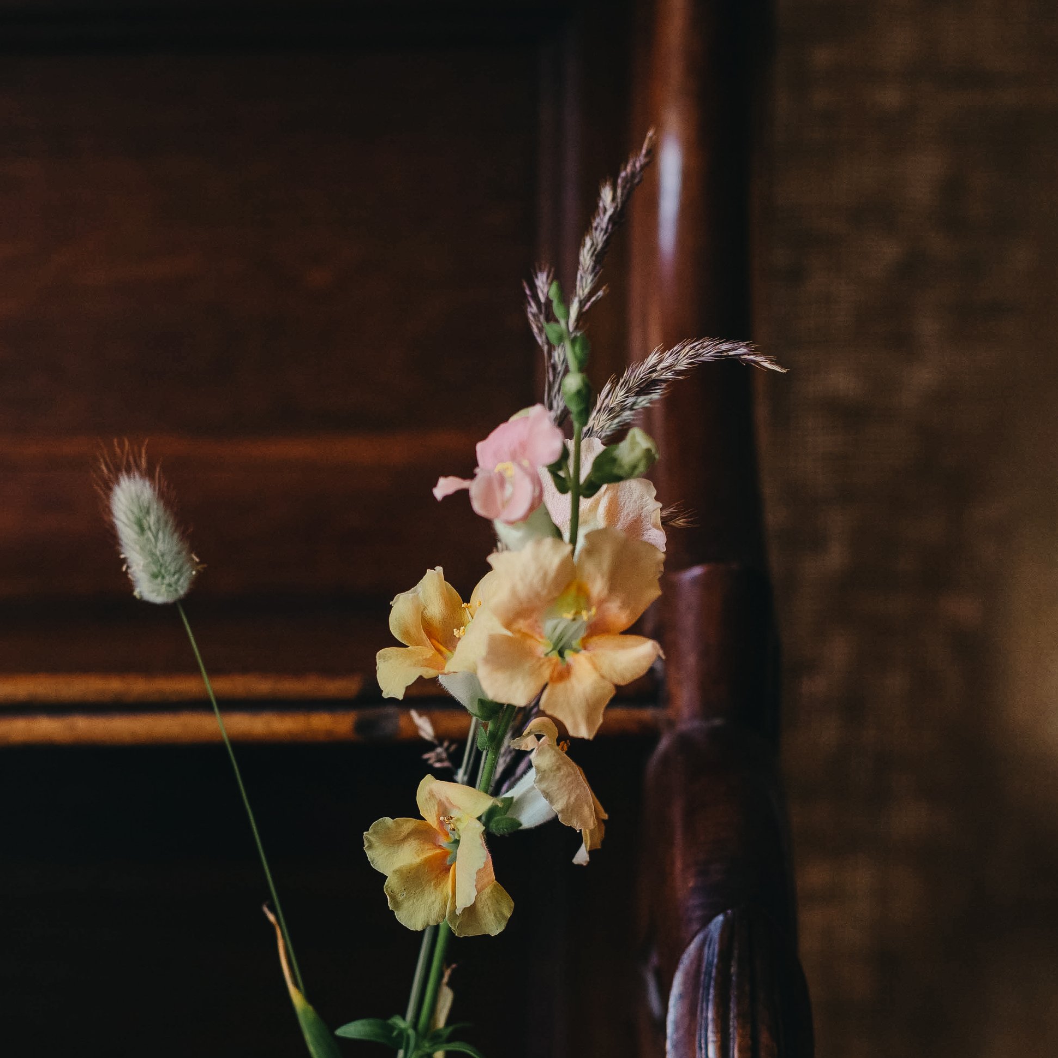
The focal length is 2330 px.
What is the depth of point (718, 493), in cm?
91.0
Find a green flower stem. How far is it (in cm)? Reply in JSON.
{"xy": [418, 993], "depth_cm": 80.3}
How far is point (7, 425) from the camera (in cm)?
103.8
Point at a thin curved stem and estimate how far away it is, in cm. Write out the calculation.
Pixel: (246, 803)
Edges: (181, 607), (308, 996)
Apparent size = sqrt((308 - 181)**2 + (996 - 607)**2) = 409 px
Real size ~ 13.8 cm
Distance from the camera = focal length * real size / apparent size = 2330 * 13.8 / 409 = 78.6 cm
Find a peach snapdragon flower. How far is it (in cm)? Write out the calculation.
Pixel: (563, 625)
Edges: (490, 697), (653, 545)
Apparent size = sqrt((653 - 490)**2 + (697 - 545)**2) = 223 px
Real size ~ 6.8 cm
Distance from the camera = focal length * real size / apparent size = 2330 * 6.8 / 223 = 71.0 cm
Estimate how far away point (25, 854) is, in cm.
108.8
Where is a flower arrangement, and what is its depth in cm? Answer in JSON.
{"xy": [492, 670], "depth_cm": 71.2}
